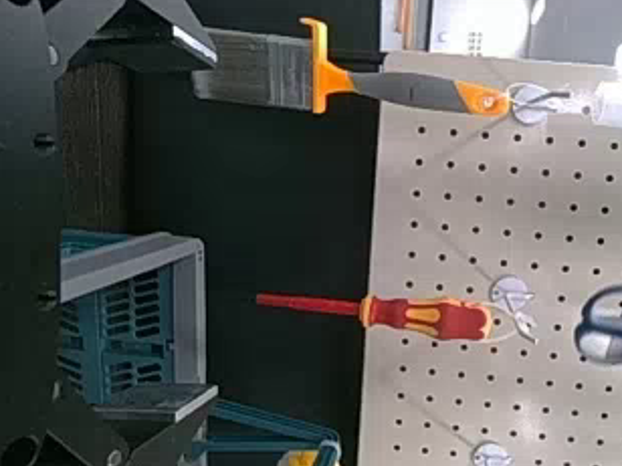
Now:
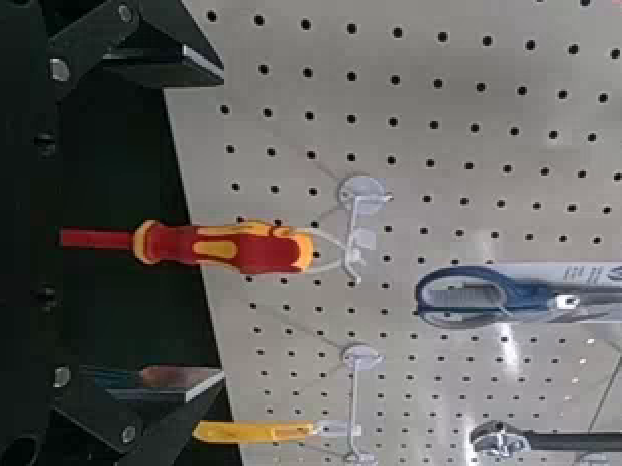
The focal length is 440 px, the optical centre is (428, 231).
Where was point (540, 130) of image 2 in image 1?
out of view
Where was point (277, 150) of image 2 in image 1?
[447, 255]
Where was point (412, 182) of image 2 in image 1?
[551, 284]
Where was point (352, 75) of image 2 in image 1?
[510, 201]
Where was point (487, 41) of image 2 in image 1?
[610, 178]
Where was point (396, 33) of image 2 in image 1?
[545, 172]
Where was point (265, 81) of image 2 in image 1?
[447, 205]
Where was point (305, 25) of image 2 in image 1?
[482, 167]
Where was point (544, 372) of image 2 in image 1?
out of view
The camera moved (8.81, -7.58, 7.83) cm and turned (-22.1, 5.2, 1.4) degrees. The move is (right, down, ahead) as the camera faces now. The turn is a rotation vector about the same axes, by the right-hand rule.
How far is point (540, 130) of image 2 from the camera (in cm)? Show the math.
Same point in image 1: out of view, so can't triangulate
Estimated depth ≈ 31.3 cm
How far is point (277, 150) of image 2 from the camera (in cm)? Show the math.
Same point in image 1: (447, 255)
Lens distortion: small
Without the rotation = (447, 255) rotated by (22.1, -5.2, -1.4) degrees = (405, 80)
Disparity in x = 405 − 277 = 128 px
Pixels from centre = 405 − 428 = -23 px
Depth = (focal length × move right − pixels from centre × move ahead) ÷ disparity = (440 × 8.81 − (-23) × 7.83) ÷ 128 = (3876.4 − (-180.09)) ÷ 128 = 4056.49 ÷ 128 = 31.7 cm
